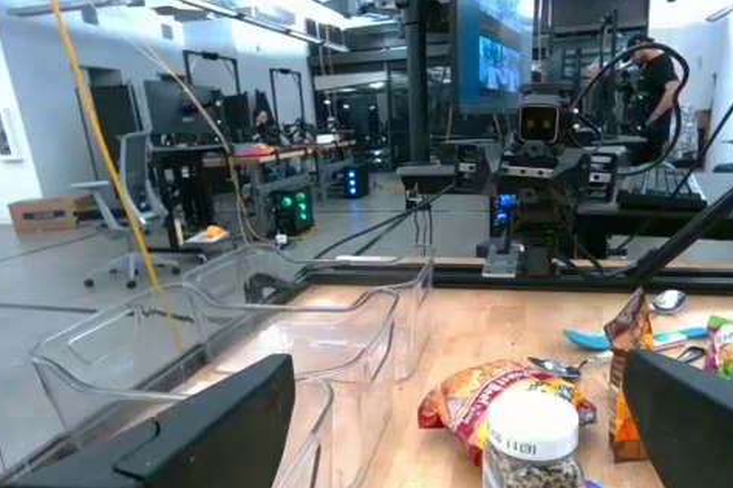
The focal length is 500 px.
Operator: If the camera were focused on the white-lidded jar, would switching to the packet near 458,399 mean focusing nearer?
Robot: no
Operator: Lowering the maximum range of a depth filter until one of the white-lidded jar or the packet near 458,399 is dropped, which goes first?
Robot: the packet
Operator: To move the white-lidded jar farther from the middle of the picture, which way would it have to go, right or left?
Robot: right
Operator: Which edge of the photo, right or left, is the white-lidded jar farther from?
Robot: left
